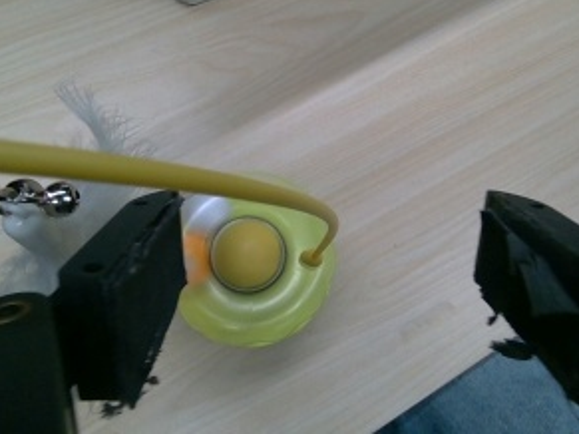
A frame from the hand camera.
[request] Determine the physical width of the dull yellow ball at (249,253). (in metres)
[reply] Probably around 0.035 meters.
